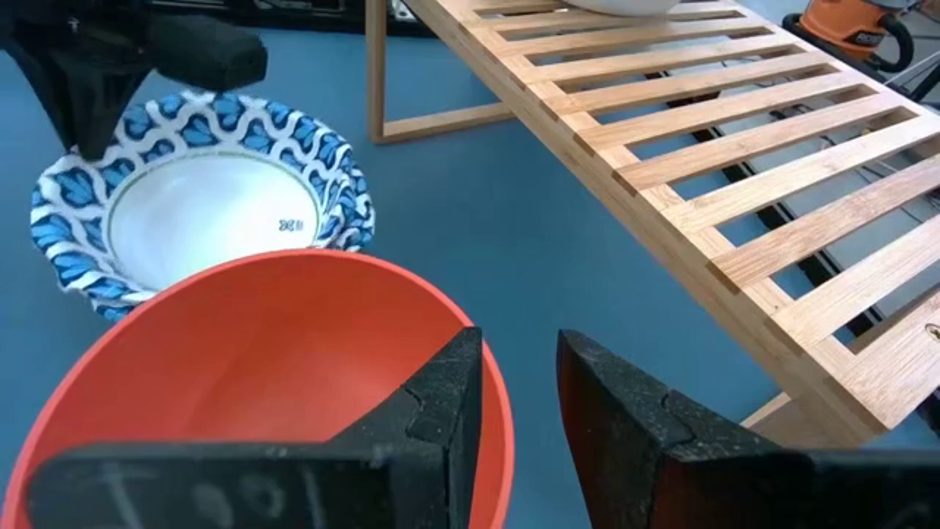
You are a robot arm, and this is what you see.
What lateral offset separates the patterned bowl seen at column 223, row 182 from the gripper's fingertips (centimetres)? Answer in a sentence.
With respect to the gripper tips, the lateral displacement of the patterned bowl seen at column 223, row 182 is 19.3 centimetres left.
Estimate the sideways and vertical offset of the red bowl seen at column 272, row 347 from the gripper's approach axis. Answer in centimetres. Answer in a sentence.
To center the red bowl seen at column 272, row 347 on the tool axis, the gripper moves 10.7 centimetres left and 6.0 centimetres down.
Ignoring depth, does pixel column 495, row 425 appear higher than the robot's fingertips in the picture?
No.
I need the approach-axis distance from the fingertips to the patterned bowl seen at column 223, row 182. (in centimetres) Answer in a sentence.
The approach depth from the fingertips to the patterned bowl seen at column 223, row 182 is about 25.2 centimetres.
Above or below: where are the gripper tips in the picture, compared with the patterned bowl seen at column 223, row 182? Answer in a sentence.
The gripper tips appear below the patterned bowl seen at column 223, row 182 in the picture.
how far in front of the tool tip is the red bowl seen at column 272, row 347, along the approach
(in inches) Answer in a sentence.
The fingertips would draw level with the red bowl seen at column 272, row 347 after a forward move of 4.1 inches.
